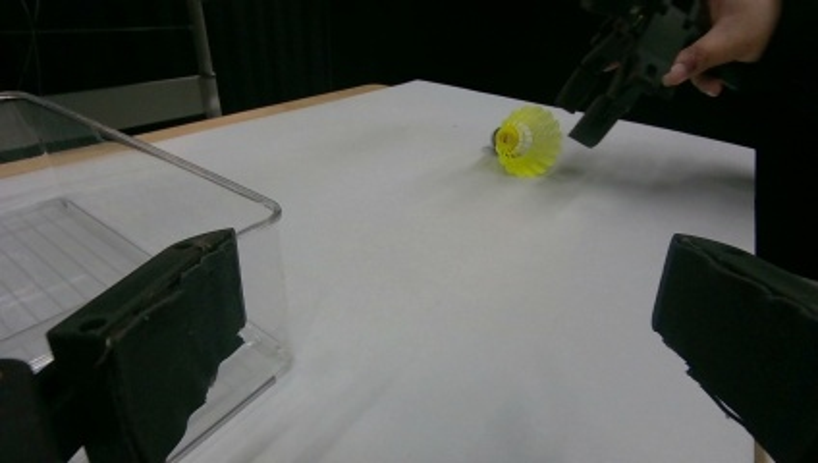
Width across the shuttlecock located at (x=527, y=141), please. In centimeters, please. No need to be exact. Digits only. 6
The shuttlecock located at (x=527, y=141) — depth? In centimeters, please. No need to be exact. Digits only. 40
